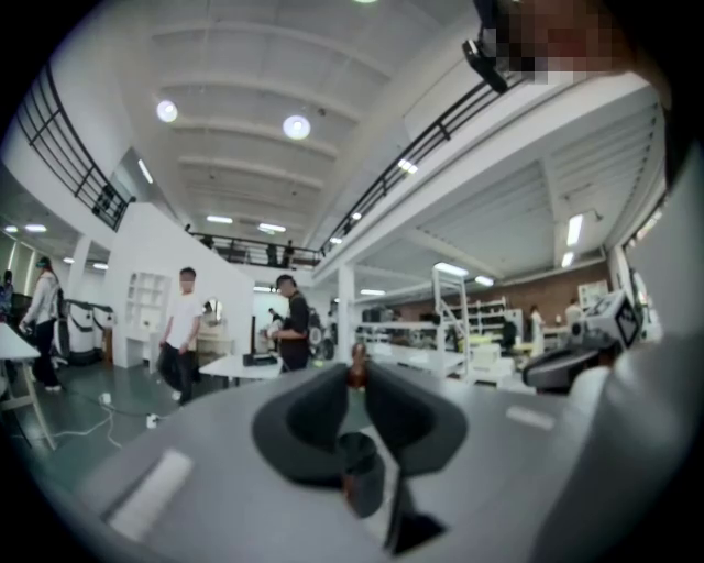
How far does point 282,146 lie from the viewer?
3.93m

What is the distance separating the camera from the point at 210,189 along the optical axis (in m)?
4.66

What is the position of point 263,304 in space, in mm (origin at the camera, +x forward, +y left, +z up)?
(5083, 3002, -711)

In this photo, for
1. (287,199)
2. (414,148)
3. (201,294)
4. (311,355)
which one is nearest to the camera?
(311,355)

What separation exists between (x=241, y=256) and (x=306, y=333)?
178.87 inches

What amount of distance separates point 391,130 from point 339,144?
2279 millimetres

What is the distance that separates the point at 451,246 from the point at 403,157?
1.85m

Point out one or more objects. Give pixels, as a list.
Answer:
- spoon (358, 372)

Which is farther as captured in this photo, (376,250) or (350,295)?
(350,295)

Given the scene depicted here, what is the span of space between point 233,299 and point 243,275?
1.851 feet

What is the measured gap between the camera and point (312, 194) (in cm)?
591.2

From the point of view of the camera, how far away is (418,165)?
199.6 centimetres

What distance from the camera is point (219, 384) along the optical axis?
2062 millimetres

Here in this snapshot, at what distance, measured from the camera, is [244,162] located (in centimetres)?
412.5

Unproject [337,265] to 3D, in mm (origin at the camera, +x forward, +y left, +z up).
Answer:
(3592, 363, 378)

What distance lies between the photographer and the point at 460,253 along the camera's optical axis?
10.126 ft

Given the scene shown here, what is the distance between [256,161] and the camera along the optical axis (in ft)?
13.79

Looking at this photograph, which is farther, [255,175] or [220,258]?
[255,175]
